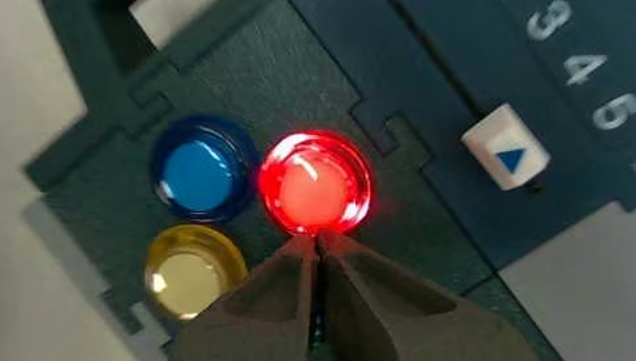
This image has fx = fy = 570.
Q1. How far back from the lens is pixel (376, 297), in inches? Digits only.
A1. 3.8

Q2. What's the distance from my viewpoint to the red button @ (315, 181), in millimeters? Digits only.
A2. 160

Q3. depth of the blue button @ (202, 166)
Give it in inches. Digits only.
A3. 6.4

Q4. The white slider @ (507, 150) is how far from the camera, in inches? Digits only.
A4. 5.7

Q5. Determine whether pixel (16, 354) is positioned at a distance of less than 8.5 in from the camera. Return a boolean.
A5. false

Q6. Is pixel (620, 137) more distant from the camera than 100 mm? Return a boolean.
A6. true

